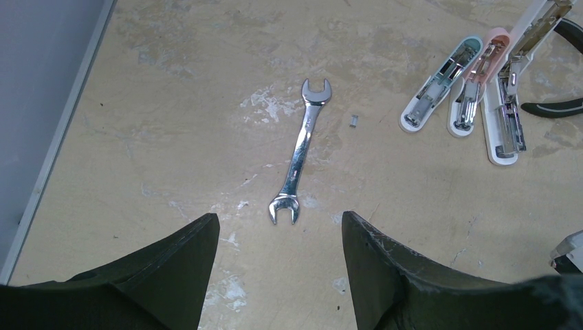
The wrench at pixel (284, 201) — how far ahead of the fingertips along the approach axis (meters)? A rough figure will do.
Approximately 0.11 m
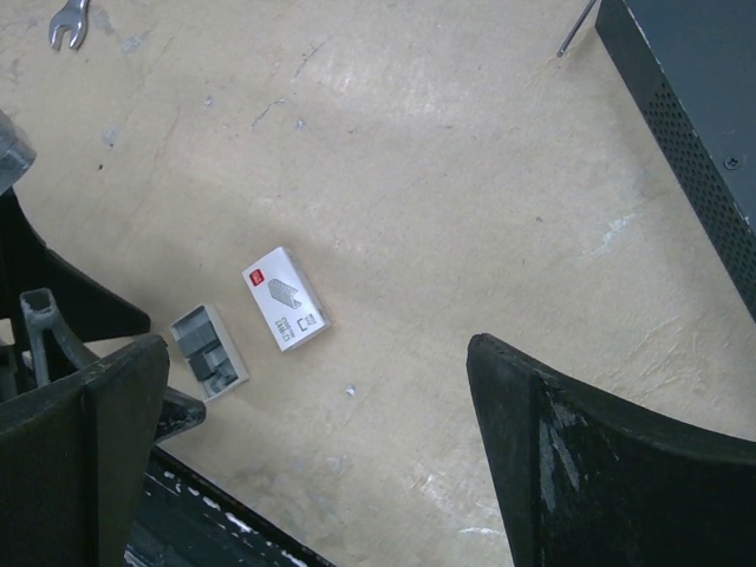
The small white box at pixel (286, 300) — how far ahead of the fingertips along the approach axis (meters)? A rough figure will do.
Approximately 0.10 m
